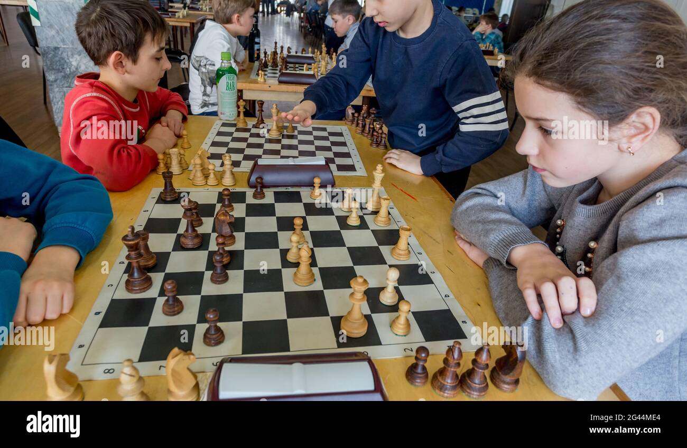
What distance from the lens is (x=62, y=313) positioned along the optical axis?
29.0 inches

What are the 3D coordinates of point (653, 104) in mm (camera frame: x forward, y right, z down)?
(732, 544, -210)

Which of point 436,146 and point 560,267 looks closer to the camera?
point 560,267

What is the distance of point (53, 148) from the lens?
130 inches

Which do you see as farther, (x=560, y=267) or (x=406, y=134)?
(x=406, y=134)

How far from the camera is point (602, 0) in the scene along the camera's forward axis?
0.74 m

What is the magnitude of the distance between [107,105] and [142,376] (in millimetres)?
980

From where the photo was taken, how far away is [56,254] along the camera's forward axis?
2.67 ft

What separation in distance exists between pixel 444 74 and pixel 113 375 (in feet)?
4.33

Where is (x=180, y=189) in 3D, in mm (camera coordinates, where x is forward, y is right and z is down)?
(1233, -480, -101)

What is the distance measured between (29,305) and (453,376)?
0.72m

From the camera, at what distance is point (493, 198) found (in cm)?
108

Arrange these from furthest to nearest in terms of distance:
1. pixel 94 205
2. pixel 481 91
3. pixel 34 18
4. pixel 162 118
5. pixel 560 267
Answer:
pixel 34 18
pixel 162 118
pixel 481 91
pixel 94 205
pixel 560 267

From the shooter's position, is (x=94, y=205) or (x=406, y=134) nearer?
(x=94, y=205)

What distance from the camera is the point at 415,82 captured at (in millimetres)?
1561

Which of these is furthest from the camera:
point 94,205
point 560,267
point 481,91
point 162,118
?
point 162,118

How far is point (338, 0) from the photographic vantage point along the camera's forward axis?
3.78 meters

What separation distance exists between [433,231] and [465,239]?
0.10m

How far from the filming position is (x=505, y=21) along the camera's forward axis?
8398 millimetres

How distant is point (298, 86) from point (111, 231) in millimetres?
1956

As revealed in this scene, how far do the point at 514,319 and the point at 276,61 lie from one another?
301cm

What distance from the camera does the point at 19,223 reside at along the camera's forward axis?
89 centimetres
